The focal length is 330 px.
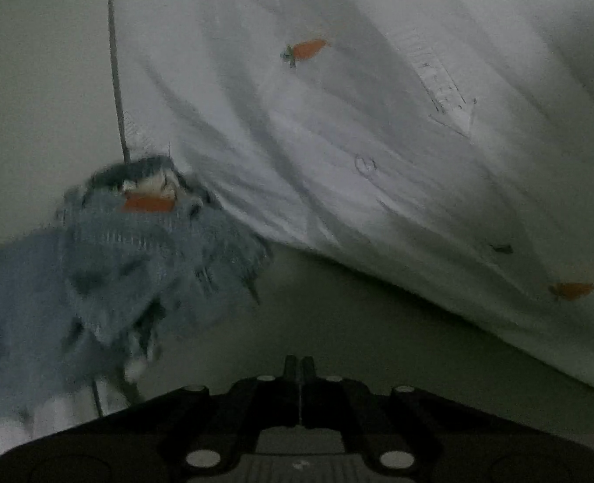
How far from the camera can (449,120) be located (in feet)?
1.061

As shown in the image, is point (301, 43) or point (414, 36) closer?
point (414, 36)

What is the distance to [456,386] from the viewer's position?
1.111ft

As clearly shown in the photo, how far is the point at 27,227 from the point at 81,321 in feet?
0.663

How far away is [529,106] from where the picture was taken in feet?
0.892

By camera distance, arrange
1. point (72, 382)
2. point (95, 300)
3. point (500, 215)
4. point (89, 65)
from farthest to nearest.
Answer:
point (89, 65) > point (500, 215) > point (95, 300) > point (72, 382)

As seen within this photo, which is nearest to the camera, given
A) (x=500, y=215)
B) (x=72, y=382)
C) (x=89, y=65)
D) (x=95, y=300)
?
(x=72, y=382)

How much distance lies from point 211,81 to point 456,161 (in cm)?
37.9

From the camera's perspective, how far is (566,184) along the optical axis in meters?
0.275

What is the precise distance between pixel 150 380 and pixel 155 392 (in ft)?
0.059

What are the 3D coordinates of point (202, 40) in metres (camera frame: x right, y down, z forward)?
(-0.151, -0.329, 0.443)

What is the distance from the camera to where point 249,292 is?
41.1cm

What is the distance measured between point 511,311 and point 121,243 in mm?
475

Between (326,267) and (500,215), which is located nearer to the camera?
(500,215)

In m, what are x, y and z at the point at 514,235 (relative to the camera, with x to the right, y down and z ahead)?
(0.255, -0.015, 0.326)

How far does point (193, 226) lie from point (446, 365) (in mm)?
348

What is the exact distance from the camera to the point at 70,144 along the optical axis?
392 millimetres

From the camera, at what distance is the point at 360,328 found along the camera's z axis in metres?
0.407

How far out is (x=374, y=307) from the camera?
1.457ft

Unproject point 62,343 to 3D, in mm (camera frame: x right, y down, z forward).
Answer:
(-227, 89, 245)

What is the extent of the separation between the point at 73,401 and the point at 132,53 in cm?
53.1

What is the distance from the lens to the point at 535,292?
334mm

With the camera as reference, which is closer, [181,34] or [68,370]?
[68,370]
